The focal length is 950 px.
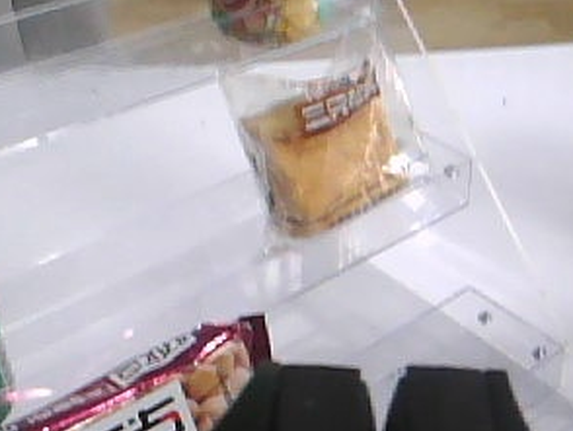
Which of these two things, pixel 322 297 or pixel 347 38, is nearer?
pixel 347 38

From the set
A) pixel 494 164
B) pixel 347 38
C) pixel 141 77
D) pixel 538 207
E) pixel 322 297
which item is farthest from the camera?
pixel 494 164

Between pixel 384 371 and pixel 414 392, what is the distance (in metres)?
0.487

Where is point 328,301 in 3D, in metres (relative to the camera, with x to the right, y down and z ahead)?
(0.028, 0.058, 0.643)

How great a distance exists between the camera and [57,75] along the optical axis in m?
0.454

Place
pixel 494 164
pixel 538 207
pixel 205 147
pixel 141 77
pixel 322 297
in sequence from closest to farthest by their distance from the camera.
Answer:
pixel 141 77, pixel 322 297, pixel 538 207, pixel 494 164, pixel 205 147

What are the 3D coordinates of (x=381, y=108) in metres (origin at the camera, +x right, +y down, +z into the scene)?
(0.051, -0.058, 0.514)

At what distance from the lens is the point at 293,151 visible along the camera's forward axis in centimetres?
49.1

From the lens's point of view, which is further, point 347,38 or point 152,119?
point 152,119

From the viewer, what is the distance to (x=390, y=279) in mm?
657

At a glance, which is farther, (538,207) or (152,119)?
(152,119)

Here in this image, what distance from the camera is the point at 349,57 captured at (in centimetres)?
50.6

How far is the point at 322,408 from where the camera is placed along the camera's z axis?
10.3cm

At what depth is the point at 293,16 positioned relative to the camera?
508 millimetres

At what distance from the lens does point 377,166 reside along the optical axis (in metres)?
0.520

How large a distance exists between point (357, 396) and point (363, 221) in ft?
1.351

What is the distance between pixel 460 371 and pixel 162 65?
387 mm

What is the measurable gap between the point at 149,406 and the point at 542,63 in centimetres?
62.4

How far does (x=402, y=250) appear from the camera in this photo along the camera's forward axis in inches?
26.86

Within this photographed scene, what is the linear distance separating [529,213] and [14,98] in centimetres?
40.3

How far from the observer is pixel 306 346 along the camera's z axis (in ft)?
1.992

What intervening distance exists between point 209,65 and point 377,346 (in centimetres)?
21.5

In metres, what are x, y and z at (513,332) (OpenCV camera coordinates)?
(0.142, 0.073, 0.588)
